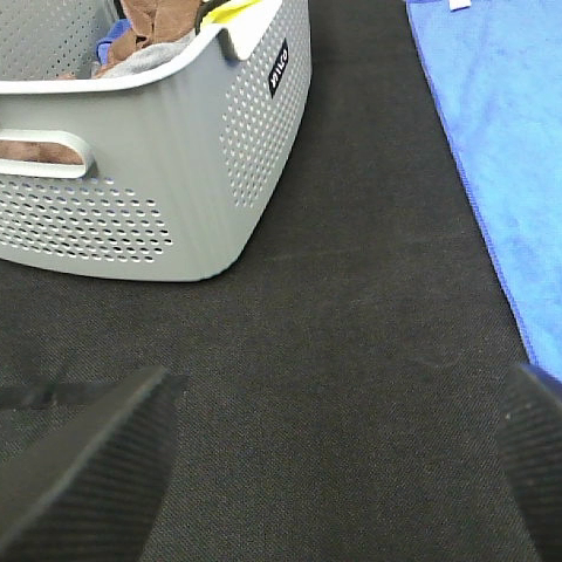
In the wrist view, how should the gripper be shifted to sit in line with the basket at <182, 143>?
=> To line the gripper up with the basket at <182, 143>, it should move 3.7in left and 0.4in up.
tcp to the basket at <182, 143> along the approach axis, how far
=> The gripper's remaining advance to be level with the basket at <182, 143> is 10.5in.
